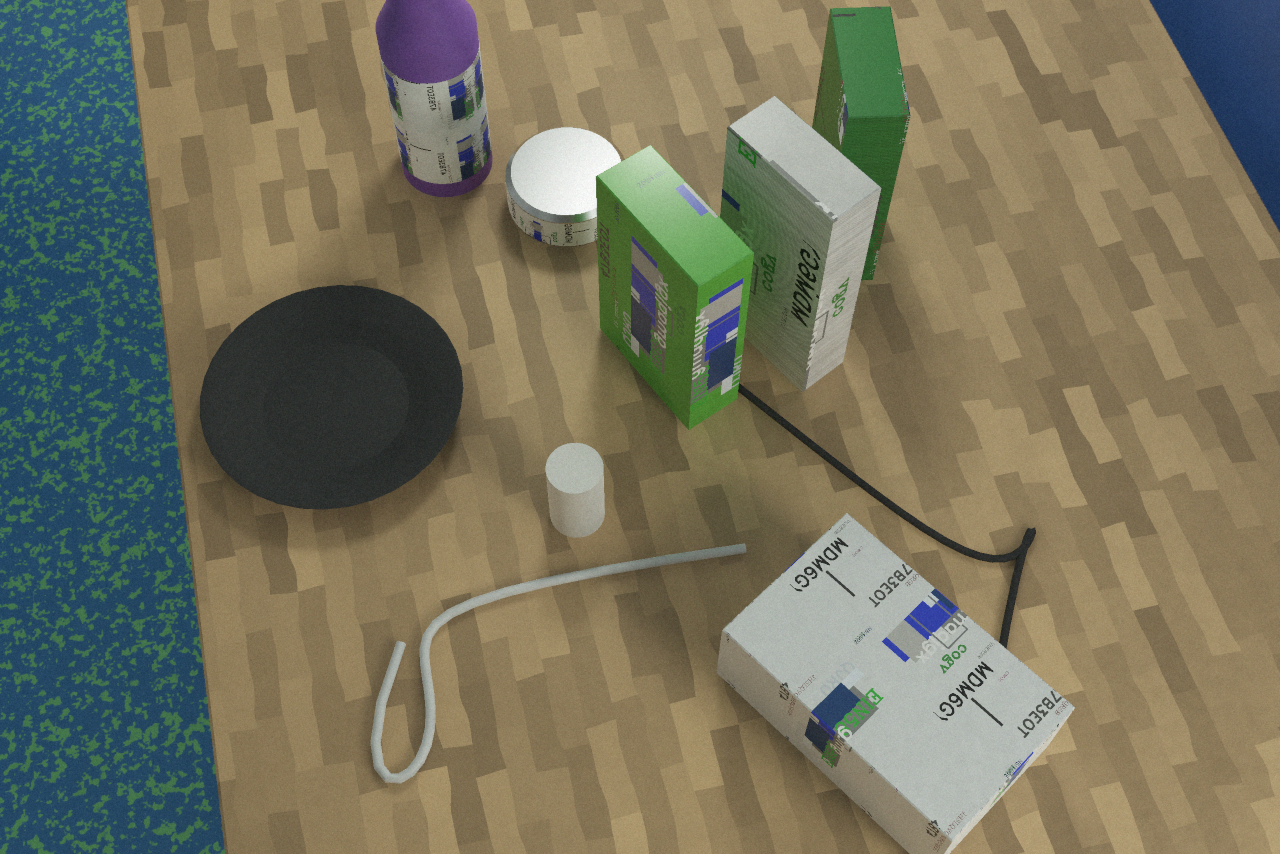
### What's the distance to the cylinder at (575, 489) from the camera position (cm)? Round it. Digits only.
93

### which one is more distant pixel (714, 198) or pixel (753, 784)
pixel (714, 198)

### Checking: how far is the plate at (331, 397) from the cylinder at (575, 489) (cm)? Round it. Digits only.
20

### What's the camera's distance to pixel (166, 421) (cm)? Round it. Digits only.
176

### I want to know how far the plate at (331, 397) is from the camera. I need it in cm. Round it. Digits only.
103

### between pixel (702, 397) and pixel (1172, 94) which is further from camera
pixel (1172, 94)

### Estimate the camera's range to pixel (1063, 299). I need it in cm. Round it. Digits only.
107

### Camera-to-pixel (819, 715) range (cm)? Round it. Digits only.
85

